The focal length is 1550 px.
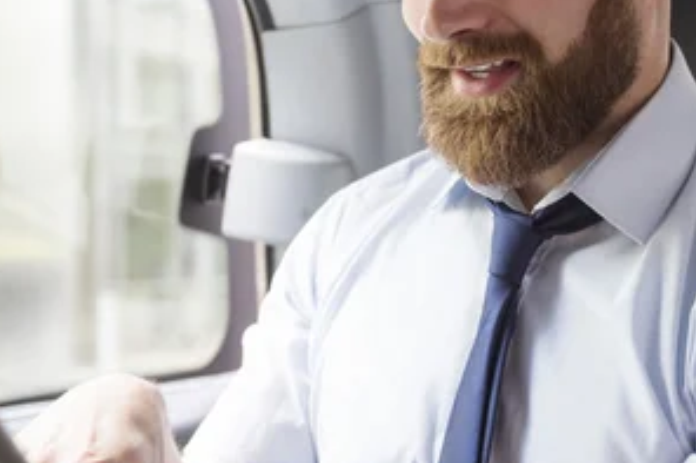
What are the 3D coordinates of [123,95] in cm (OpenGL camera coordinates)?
(-66, 40, -460)

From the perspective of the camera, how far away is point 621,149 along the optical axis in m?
1.50

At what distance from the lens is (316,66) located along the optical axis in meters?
2.37

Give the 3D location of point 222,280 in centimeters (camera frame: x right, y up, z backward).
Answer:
(-21, -8, -257)

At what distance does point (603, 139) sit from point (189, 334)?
1205mm

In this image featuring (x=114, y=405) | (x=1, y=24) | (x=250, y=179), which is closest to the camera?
(x=114, y=405)

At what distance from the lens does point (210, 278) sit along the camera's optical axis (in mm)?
2621

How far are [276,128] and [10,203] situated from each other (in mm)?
2668

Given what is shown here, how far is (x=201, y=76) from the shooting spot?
8.37ft

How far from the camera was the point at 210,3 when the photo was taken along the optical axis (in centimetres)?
248

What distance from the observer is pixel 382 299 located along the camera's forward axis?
1.66m

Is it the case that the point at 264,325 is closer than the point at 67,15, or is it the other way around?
the point at 264,325

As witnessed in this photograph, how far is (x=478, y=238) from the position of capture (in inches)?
64.3

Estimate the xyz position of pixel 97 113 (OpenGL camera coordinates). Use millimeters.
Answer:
(-796, 373, -4939)

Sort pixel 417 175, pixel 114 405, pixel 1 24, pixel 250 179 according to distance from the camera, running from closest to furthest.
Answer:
pixel 114 405 → pixel 417 175 → pixel 250 179 → pixel 1 24

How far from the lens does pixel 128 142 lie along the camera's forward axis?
3.98 meters

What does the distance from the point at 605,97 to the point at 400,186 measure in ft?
1.08

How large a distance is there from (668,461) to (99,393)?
21.6 inches

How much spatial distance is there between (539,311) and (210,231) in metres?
1.10

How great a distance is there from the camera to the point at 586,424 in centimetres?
144

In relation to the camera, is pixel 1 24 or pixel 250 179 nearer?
pixel 250 179

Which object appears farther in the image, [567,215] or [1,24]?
[1,24]

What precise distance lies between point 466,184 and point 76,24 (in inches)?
146
